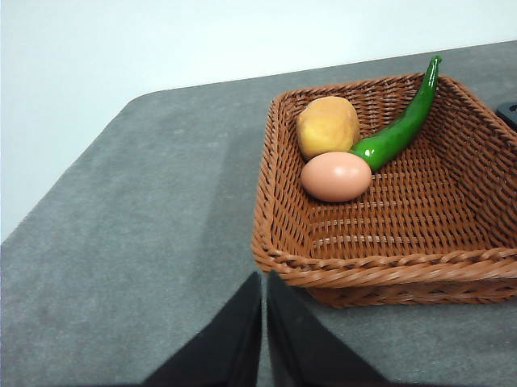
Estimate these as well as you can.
How wide must the gripper open to fit around the pale egg?
1) 1.1 inches
2) 10.9 inches
3) 5.0 inches
4) 2.3 inches
Answer: 4
So how far away from us is the long green chili in this picture?
1) 7.9 inches
2) 14.2 inches
Answer: 2
At what distance from the camera does the orange-yellow fruit appear?
1) 6.6 inches
2) 1.6 inches
3) 13.5 inches
4) 3.2 inches
Answer: 3
